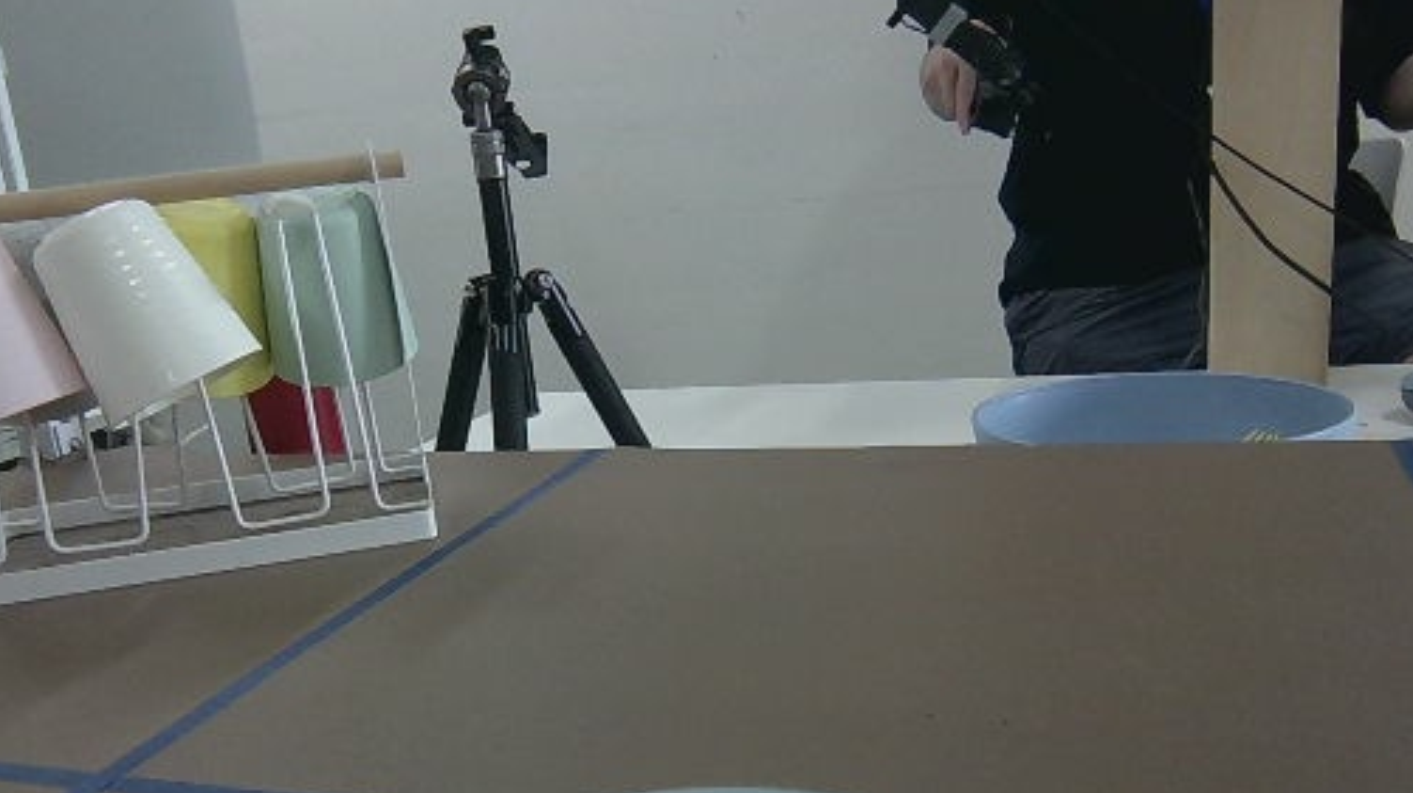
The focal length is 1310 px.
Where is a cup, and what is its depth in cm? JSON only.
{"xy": [150, 328], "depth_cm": 56.1}
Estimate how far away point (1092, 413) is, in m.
0.803
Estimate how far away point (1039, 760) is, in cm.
35.3
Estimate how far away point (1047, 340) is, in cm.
156.5
